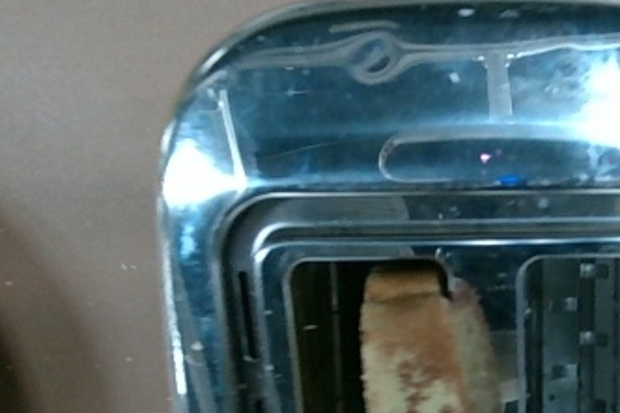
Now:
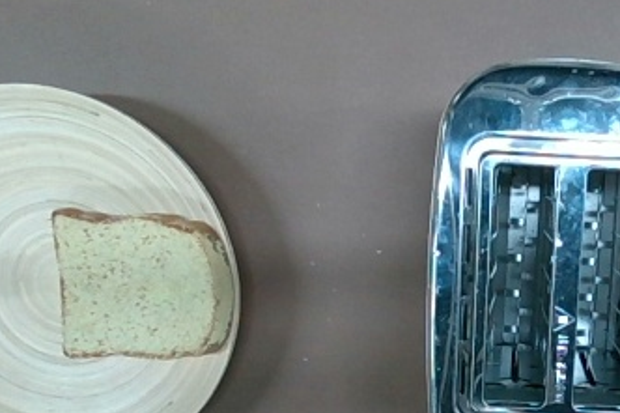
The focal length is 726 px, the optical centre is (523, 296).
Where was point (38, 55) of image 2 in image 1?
out of view
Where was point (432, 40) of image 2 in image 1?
out of view
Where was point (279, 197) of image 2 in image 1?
[64, 255]
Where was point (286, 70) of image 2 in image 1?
[39, 41]
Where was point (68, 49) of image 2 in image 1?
out of view
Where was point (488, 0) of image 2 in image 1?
out of view
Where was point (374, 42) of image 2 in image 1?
out of view
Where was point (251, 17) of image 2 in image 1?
out of view
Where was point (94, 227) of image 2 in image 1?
out of view
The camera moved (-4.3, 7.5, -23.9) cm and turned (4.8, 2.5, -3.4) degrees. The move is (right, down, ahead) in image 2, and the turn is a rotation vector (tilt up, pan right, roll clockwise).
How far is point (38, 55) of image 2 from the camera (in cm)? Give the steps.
In image 1: out of view, so can't triangulate
Depth by eye ≈ 56.2 cm
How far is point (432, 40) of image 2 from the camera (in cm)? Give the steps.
In image 1: out of view, so can't triangulate
Depth by eye ≈ 56.0 cm
